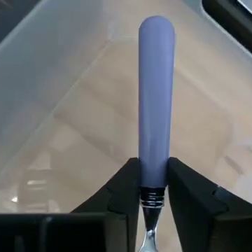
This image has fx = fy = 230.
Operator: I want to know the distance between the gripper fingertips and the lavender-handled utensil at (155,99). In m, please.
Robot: About 0.032 metres straight-line.
